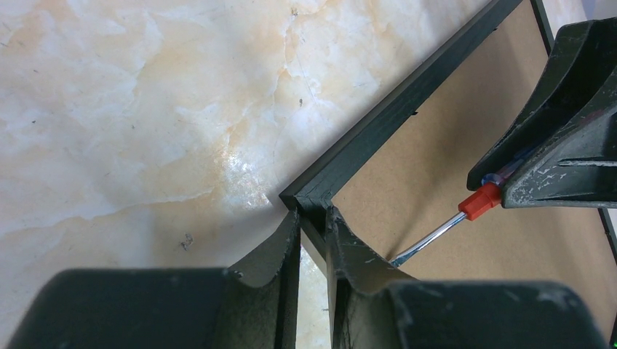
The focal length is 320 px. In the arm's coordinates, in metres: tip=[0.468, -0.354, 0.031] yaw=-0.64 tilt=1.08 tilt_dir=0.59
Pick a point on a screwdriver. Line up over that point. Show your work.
Screwdriver: pixel (482, 200)
Where the gripper would land: (310, 215)
Gap right in the image ~ 0.094 m
Gap up in the image ~ 0.008 m
Image right, in the arm's axes = (cos(yaw), sin(yaw)) = (cos(-0.64), sin(-0.64)) = (0.802, -0.597)
Image up, in the arm's axes = (-sin(yaw), cos(yaw)) = (0.597, 0.802)
Move = gap right * image right + gap up * image up = 0.094 * (0.802, -0.597) + 0.008 * (0.597, 0.802) = (0.080, -0.050) m
New position = tip + move = (0.468, -0.354) + (0.080, -0.050) = (0.548, -0.404) m
Distance to move = sqrt(0.080**2 + (-0.050)**2) = 0.094 m
Lined up before the move (within 0.02 m)? 0.094 >= 0.02, so no
